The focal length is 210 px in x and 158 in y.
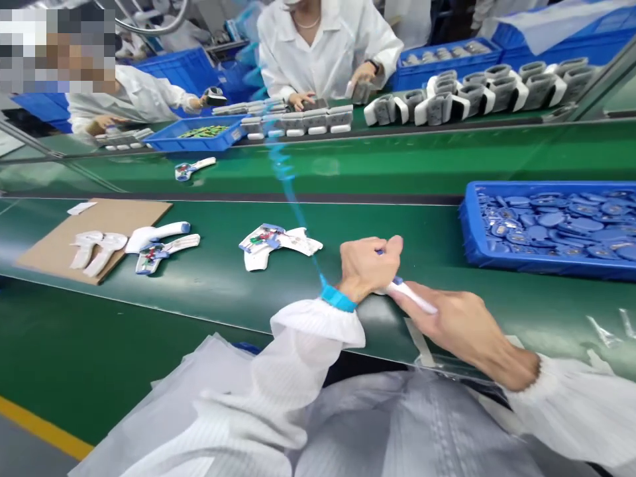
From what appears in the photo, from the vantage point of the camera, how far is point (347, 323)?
24.8cm

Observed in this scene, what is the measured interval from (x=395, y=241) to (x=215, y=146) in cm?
74.0

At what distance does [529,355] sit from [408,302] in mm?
116

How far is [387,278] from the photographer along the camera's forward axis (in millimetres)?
271

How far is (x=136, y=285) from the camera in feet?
1.471

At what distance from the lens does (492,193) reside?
0.369 m

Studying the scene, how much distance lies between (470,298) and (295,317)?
0.199m

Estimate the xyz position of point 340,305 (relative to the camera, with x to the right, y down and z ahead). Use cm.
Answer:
(2.7, 11.0, 25.9)

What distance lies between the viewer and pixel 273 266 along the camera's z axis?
407 mm

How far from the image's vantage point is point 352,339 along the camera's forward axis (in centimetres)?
24.4

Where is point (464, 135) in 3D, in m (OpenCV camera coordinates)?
(0.452, -0.425, 0.651)

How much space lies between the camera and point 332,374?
412 mm

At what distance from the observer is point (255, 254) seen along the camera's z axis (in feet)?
1.310

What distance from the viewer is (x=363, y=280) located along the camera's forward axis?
0.269m

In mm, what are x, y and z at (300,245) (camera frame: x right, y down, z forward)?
(-34, 16, 396)

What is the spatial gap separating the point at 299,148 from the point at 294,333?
2.594 ft
